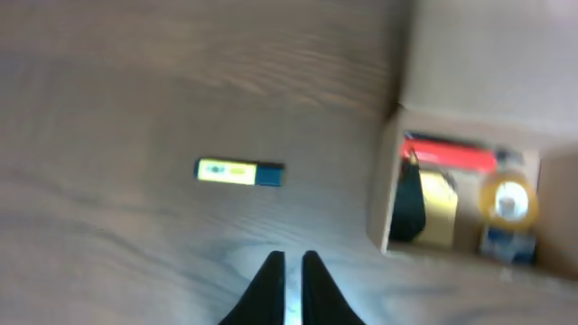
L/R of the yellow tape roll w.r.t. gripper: right
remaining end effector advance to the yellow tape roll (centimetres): 21
